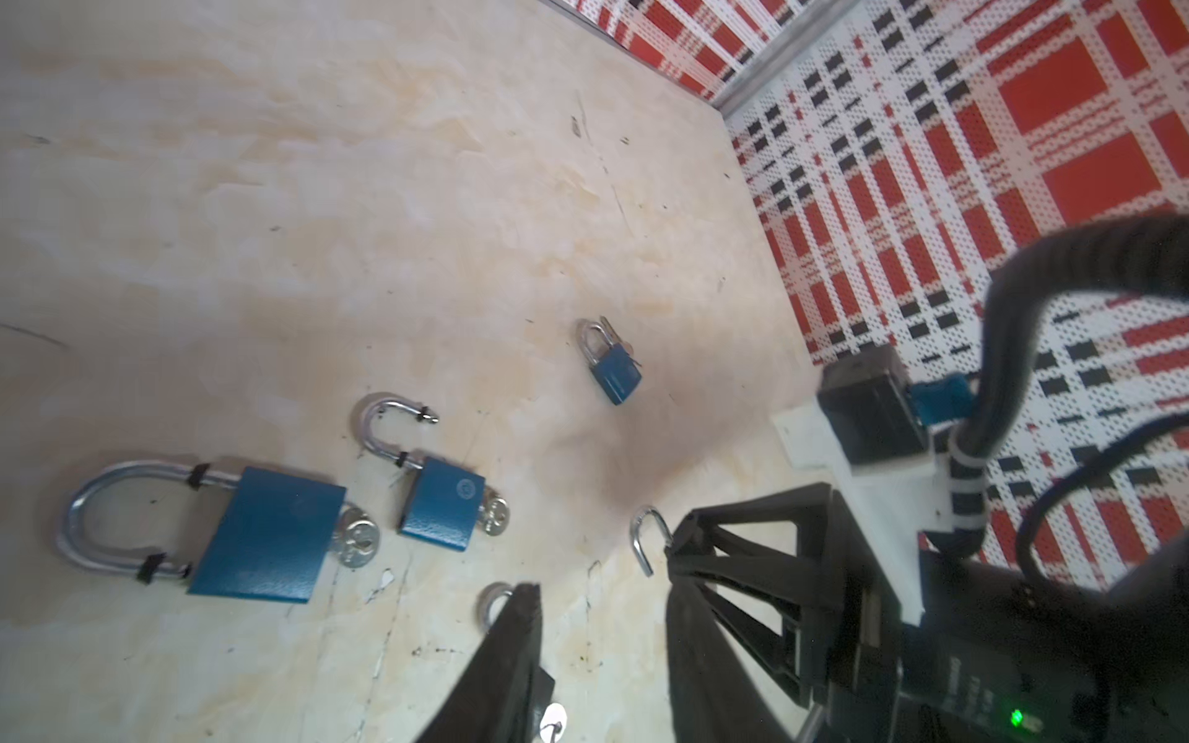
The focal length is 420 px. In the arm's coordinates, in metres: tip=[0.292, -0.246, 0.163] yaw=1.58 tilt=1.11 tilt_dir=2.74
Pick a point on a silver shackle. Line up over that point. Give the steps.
Silver shackle: at (171, 470)
Going straight down, the gripper lands at: (397, 611)
Error right in the image ~ -0.094 m
Error up in the image ~ 0.045 m
Image right, in the arm's axes = (cos(yaw), sin(yaw)) = (cos(1.58), sin(1.58)) = (-0.009, 1.000)
Image up, in the arm's axes = (-sin(yaw), cos(yaw)) = (-1.000, -0.009)
Move = error right * image right + error up * image up = -0.094 * (-0.009, 1.000) + 0.045 * (-1.000, -0.009) = (-0.044, -0.094) m
Target = tip + move = (0.292, -0.246) + (-0.044, -0.094) = (0.248, -0.340) m
Distance to move = sqrt((-0.044)**2 + (-0.094)**2) = 0.104 m
Lined up to begin with (within 0.02 m)? 0.104 >= 0.02, so no
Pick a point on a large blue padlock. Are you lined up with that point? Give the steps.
Large blue padlock: at (287, 519)
Going straight down, the gripper lands at: (397, 611)
Error right in the image ~ -0.055 m
Error up in the image ~ 0.032 m
Image right, in the arm's axes = (cos(yaw), sin(yaw)) = (cos(1.58), sin(1.58)) = (-0.009, 1.000)
Image up, in the arm's axes = (-sin(yaw), cos(yaw)) = (-1.000, -0.009)
Move = error right * image right + error up * image up = -0.055 * (-0.009, 1.000) + 0.032 * (-1.000, -0.009) = (-0.032, -0.055) m
Target = tip + move = (0.292, -0.246) + (-0.032, -0.055) = (0.260, -0.301) m
Distance to move = sqrt((-0.032)**2 + (-0.055)**2) = 0.064 m
Lined up (within 0.02 m)? 0.064 >= 0.02, so no
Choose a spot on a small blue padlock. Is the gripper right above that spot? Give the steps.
Small blue padlock: at (613, 364)
Going straight down, the gripper lands at: (397, 611)
Error right in the image ~ 0.122 m
Error up in the image ~ 0.157 m
Image right, in the arm's axes = (cos(yaw), sin(yaw)) = (cos(1.58), sin(1.58)) = (-0.009, 1.000)
Image up, in the arm's axes = (-sin(yaw), cos(yaw)) = (-1.000, -0.009)
Move = error right * image right + error up * image up = 0.122 * (-0.009, 1.000) + 0.157 * (-1.000, -0.009) = (-0.158, 0.121) m
Target = tip + move = (0.292, -0.246) + (-0.158, 0.121) = (0.134, -0.125) m
Distance to move = sqrt((-0.158)**2 + 0.121**2) = 0.199 m
Lined up (within 0.02 m)? 0.199 >= 0.02, so no
